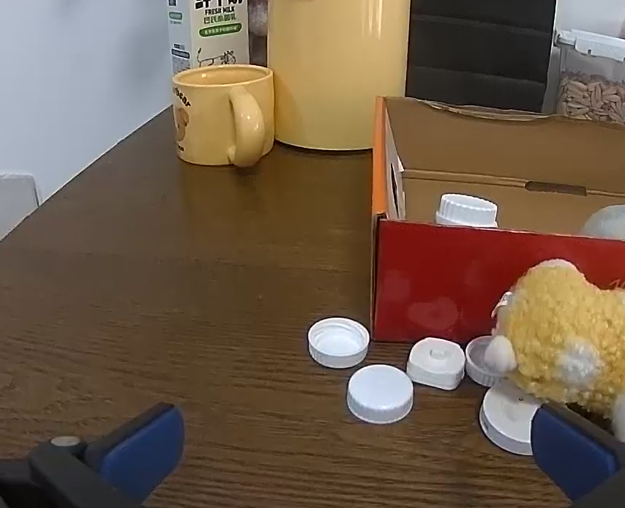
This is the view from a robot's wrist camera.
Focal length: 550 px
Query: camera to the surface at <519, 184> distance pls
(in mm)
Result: 452 millimetres.
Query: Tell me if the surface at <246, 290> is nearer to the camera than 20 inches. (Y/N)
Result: Y.
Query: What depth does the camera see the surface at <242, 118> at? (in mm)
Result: 435 millimetres.
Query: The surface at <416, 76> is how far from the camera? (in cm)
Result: 60.7 centimetres.
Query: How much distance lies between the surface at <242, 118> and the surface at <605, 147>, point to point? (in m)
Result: 0.314 metres.
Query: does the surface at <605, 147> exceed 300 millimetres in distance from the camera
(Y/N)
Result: Y.
